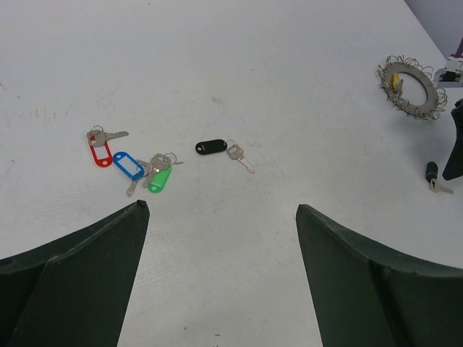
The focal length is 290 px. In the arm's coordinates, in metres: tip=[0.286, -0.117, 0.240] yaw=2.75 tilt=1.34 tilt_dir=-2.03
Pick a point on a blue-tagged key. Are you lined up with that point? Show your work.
Blue-tagged key: pixel (124, 162)
Spot straight below the gripper: (176, 266)
Offset right in the image ~ -0.082 m
Offset up in the image ~ 0.128 m
Image right, in the arm's axes = (cos(yaw), sin(yaw)) = (cos(2.75), sin(2.75)) = (-0.924, 0.382)
Image up, in the arm's axes = (-sin(yaw), cos(yaw)) = (-0.382, -0.924)
Move = offset right * image right + offset up * image up = -0.082 * (-0.924, 0.382) + 0.128 * (-0.382, -0.924) = (0.027, -0.150) m
Target = tip + move = (0.286, -0.117) + (0.027, -0.150) = (0.313, -0.267) m
Length of the move = sqrt(0.027**2 + (-0.150)**2) = 0.152 m
Lined up (within 0.02 m)? 0.152 >= 0.02, so no
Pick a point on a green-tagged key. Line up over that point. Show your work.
Green-tagged key: pixel (156, 186)
Spot straight below the gripper: (176, 266)
Offset right in the image ~ -0.037 m
Offset up in the image ~ 0.100 m
Image right, in the arm's axes = (cos(yaw), sin(yaw)) = (cos(2.75), sin(2.75)) = (-0.924, 0.382)
Image up, in the arm's axes = (-sin(yaw), cos(yaw)) = (-0.382, -0.924)
Move = offset right * image right + offset up * image up = -0.037 * (-0.924, 0.382) + 0.100 * (-0.382, -0.924) = (-0.004, -0.107) m
Target = tip + move = (0.286, -0.117) + (-0.004, -0.107) = (0.282, -0.224) m
Length of the move = sqrt((-0.004)**2 + (-0.107)**2) = 0.107 m
Lined up before the move (within 0.02 m)? 0.107 >= 0.02, so no
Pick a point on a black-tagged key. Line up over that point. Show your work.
Black-tagged key: pixel (214, 146)
Spot straight below the gripper: (176, 266)
Offset right in the image ~ 0.038 m
Offset up in the image ~ 0.173 m
Image right, in the arm's axes = (cos(yaw), sin(yaw)) = (cos(2.75), sin(2.75)) = (-0.924, 0.382)
Image up, in the arm's axes = (-sin(yaw), cos(yaw)) = (-0.382, -0.924)
Move = offset right * image right + offset up * image up = 0.038 * (-0.924, 0.382) + 0.173 * (-0.382, -0.924) = (-0.101, -0.145) m
Target = tip + move = (0.286, -0.117) + (-0.101, -0.145) = (0.185, -0.262) m
Length of the move = sqrt((-0.101)**2 + (-0.145)**2) = 0.177 m
Lined up before the move (within 0.02 m)? 0.177 >= 0.02, so no
